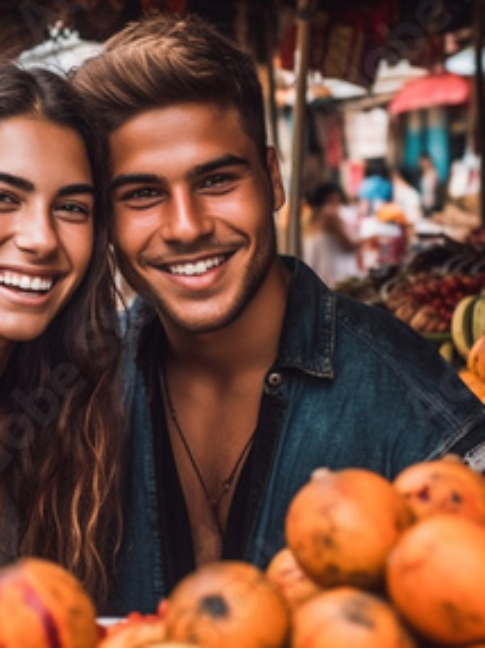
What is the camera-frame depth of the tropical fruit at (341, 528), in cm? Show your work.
Edge pixels: (285, 522), (412, 522)
Physical size across the line of sight: about 15.4 cm
Apparent size = 412 - 285 = 127 px
Focal length: about 1000 px
Depth = focal length * physical size / apparent size = 1000 * 15.4 / 127 = 121.3 cm
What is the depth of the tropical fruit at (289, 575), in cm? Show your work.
Edge pixels: (273, 556), (308, 600)
Physical size across the line of sight: about 7.5 cm
Apparent size = sqrt((308 - 273)^2 + (600 - 556)^2) = 56 px
Depth = focal length * physical size / apparent size = 1000 * 7.5 / 56 = 133.9 cm
